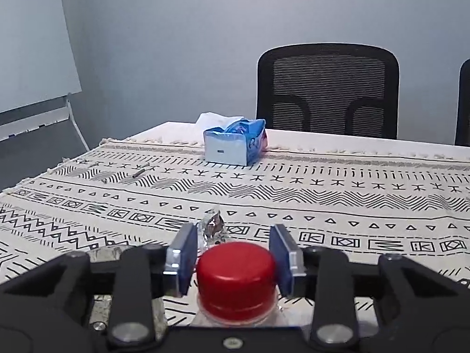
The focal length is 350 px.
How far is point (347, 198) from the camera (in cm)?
58.8
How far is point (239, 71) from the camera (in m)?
1.941
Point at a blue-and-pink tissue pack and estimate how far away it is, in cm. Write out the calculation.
Location: (241, 142)
Edge pixels: (234, 122), (236, 165)
Span in pixels = √((236 - 234)² + (165 - 122)²) = 43 px
True span ≈ 10.0 cm
Distance = focal length × true span / span in pixels = 350 × 10.0 / 43 = 81.4 cm
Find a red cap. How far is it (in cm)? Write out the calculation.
Location: (236, 271)
Edge pixels: (197, 284), (274, 279)
Span in pixels = √((274 - 197)² + (284 - 279)²) = 77 px
True span ≈ 2.5 cm
Distance = focal length × true span / span in pixels = 350 × 2.5 / 77 = 11.4 cm
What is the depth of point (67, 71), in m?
2.170
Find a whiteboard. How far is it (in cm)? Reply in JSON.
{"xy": [3, 22], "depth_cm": 172.3}
